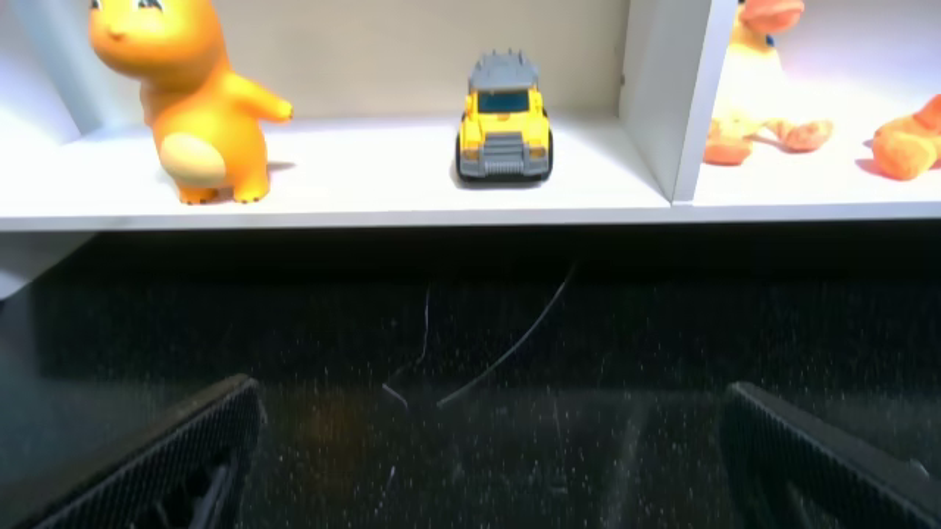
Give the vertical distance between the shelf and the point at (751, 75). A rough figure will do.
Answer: 5 cm
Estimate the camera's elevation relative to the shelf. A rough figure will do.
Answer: 15 cm
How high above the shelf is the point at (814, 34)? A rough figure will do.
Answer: 6 cm
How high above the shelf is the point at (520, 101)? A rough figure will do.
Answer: 5 cm
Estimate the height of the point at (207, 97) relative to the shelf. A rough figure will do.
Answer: 7 cm
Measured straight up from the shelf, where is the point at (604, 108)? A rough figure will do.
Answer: 0 cm
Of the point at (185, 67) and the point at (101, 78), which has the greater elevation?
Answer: The point at (185, 67)
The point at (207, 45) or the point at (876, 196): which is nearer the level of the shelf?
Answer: The point at (876, 196)
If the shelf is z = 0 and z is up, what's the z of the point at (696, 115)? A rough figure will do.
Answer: 5 cm
